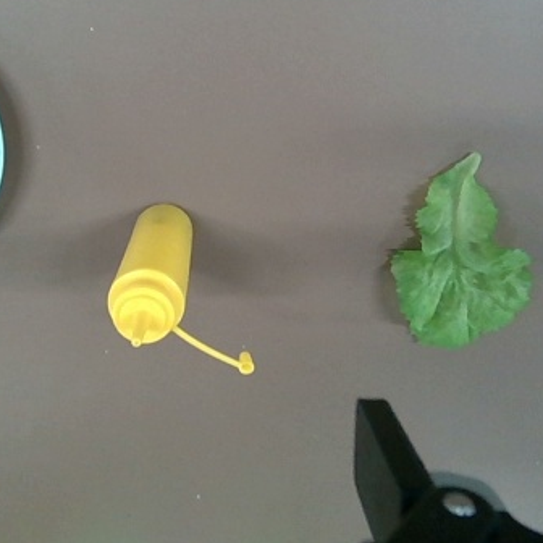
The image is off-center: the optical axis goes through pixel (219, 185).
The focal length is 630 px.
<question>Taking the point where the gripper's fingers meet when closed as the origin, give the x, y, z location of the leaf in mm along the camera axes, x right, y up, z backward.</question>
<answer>211, -4, -351</answer>
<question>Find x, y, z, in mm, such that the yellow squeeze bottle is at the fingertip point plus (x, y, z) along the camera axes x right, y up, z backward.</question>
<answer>-30, 6, -219</answer>
